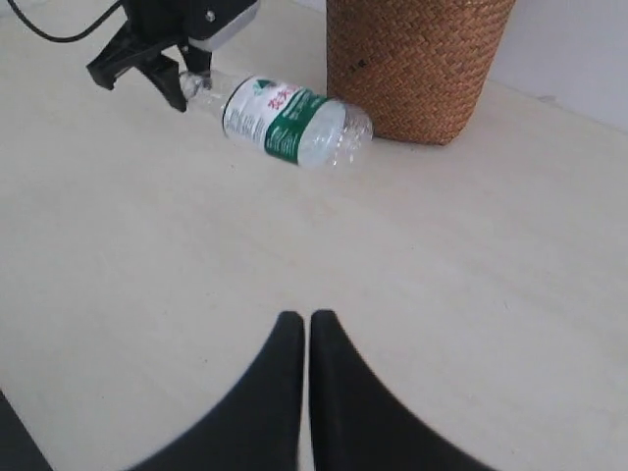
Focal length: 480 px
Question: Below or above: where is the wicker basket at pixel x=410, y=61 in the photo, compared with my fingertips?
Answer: Above.

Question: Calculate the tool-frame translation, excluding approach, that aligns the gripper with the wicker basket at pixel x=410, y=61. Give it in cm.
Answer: Right by 10.5 centimeters, up by 4.7 centimeters.

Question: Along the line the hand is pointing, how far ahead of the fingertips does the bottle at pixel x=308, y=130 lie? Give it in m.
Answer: Around 0.279 meters.

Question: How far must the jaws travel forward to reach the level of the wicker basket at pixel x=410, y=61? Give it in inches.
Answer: Around 16.2 inches.

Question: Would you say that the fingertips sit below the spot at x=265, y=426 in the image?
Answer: No.

